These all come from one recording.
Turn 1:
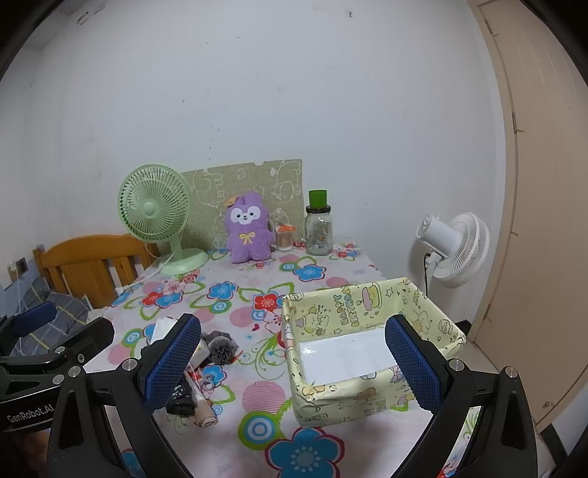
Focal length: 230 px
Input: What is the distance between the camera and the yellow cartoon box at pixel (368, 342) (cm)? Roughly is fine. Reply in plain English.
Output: Looking through the camera, the yellow cartoon box at pixel (368, 342) is about 31 cm away.
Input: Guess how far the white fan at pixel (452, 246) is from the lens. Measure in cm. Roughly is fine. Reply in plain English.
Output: In this image, the depth of the white fan at pixel (452, 246) is roughly 63 cm.
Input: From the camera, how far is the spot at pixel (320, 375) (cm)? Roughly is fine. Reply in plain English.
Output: The camera sees the spot at pixel (320, 375) at a depth of 27 cm.
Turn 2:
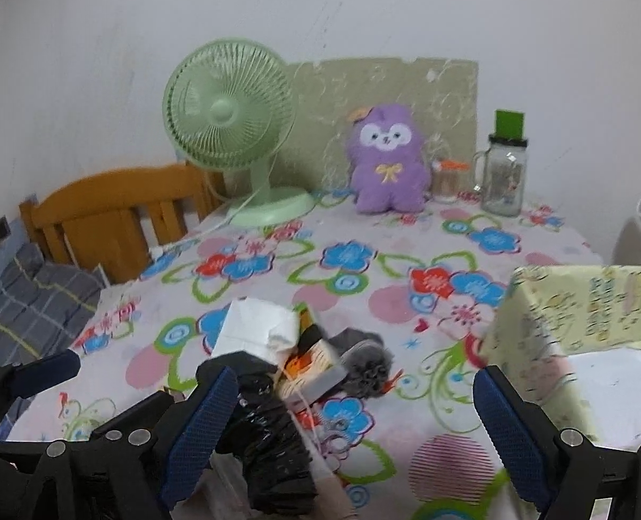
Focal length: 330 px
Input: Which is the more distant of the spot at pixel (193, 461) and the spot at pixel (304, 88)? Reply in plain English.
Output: Between the spot at pixel (193, 461) and the spot at pixel (304, 88), the greater distance from the camera belongs to the spot at pixel (304, 88).
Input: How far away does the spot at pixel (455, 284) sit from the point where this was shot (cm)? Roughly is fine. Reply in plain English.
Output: The photo places the spot at pixel (455, 284) at a depth of 35 cm.
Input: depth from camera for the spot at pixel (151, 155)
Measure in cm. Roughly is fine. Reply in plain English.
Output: Along the camera's viewing axis, the spot at pixel (151, 155) is 73 cm out.
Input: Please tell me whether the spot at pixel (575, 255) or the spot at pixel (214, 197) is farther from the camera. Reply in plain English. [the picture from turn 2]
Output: Between the spot at pixel (214, 197) and the spot at pixel (575, 255), the one that lies farther from the camera is the spot at pixel (214, 197).
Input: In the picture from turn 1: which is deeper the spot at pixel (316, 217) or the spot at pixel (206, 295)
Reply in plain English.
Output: Between the spot at pixel (316, 217) and the spot at pixel (206, 295), the object deeper in the scene is the spot at pixel (316, 217).
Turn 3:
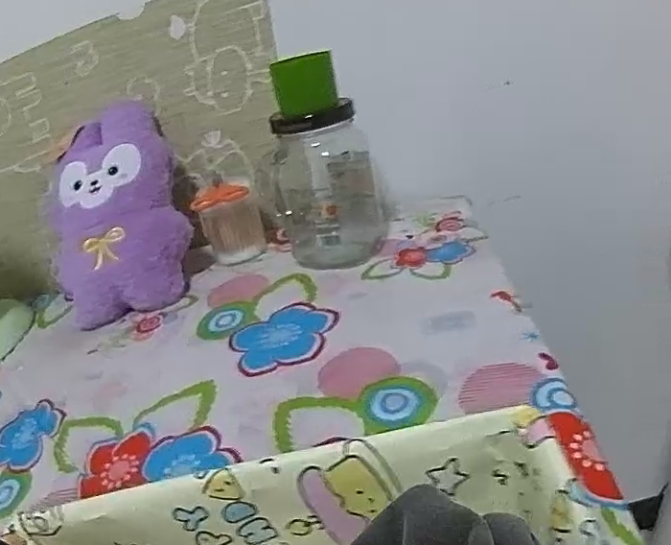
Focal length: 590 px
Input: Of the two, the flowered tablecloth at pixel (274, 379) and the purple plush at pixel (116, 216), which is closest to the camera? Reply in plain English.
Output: From the camera's viewpoint, the closer of the flowered tablecloth at pixel (274, 379) and the purple plush at pixel (116, 216) is the flowered tablecloth.
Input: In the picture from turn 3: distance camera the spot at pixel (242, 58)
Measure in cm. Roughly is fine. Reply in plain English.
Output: The photo places the spot at pixel (242, 58) at a depth of 58 cm.
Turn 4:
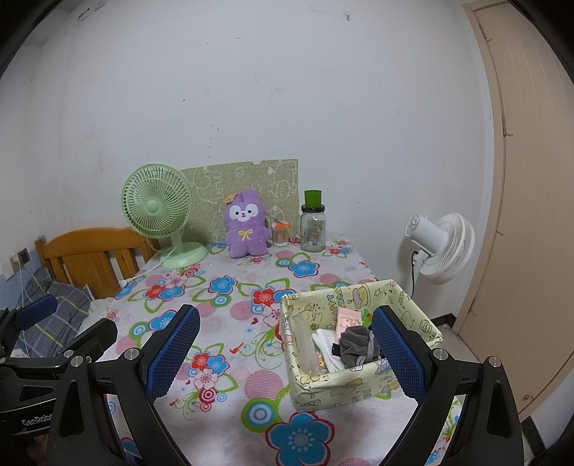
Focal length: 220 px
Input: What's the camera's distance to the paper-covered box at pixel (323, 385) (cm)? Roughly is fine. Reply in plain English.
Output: The paper-covered box at pixel (323, 385) is at a depth of 18 cm.
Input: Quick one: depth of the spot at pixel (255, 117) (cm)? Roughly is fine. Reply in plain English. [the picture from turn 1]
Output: The spot at pixel (255, 117) appears at a camera distance of 63 cm.
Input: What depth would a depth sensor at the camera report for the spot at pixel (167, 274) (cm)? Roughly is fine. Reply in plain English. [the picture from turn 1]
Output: The camera sees the spot at pixel (167, 274) at a depth of 60 cm.
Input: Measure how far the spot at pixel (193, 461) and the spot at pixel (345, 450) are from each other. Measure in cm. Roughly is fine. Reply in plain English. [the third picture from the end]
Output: Going straight from the spot at pixel (193, 461) to the spot at pixel (345, 450) covers 15 cm.
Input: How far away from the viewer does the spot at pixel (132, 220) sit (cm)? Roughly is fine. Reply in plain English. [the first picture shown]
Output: The spot at pixel (132, 220) is at a depth of 49 cm.
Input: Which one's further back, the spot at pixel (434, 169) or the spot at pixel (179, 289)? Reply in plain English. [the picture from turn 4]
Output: Looking at the spot at pixel (434, 169) and the spot at pixel (179, 289), the one further back is the spot at pixel (434, 169).
